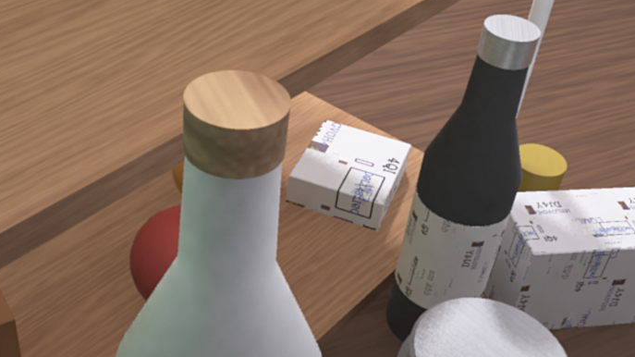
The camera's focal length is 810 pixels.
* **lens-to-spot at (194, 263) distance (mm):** 248
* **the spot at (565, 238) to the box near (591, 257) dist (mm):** 21
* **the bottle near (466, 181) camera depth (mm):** 470
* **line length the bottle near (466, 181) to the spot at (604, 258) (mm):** 141
